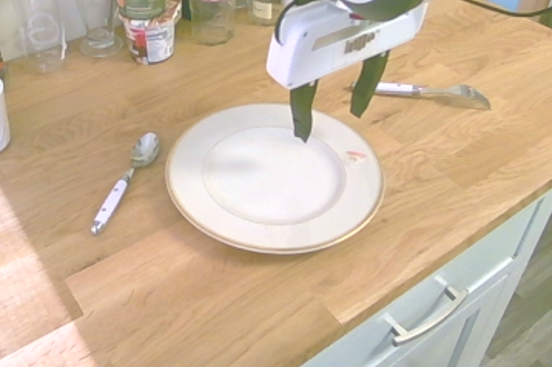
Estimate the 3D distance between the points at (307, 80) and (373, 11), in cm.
18.9
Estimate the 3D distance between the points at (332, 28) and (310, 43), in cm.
2.8
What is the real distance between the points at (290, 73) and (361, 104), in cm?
16.6
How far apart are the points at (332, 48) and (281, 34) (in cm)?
6.5
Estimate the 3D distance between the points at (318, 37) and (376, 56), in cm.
11.7
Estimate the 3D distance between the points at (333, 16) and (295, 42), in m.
0.049
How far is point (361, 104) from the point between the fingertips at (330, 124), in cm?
4.4
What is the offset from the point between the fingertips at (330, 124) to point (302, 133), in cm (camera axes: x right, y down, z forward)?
-3.8, 1.0, -3.2
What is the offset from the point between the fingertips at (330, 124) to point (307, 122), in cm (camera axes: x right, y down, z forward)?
-3.6, -0.3, -4.9
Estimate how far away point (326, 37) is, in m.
0.608
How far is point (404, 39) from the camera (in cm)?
68.3
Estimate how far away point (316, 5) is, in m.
0.592
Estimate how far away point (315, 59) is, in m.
0.613
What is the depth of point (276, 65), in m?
0.607
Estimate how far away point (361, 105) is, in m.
0.730
